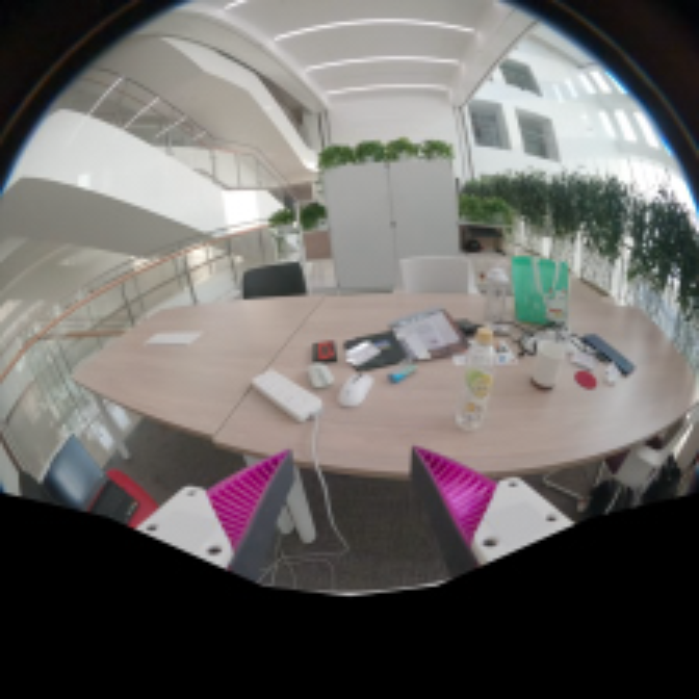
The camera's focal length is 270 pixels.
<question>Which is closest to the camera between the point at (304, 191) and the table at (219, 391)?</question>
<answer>That's the table at (219, 391).</answer>
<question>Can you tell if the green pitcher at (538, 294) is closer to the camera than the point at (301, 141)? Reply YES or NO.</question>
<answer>YES.</answer>
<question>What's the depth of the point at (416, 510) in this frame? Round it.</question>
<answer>112 cm from the camera.</answer>
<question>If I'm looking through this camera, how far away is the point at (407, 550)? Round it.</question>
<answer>Around 93 cm.</answer>
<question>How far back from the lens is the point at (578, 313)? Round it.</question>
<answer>Approximately 95 cm.</answer>
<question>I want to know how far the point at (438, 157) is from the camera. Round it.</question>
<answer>That's 262 cm.</answer>
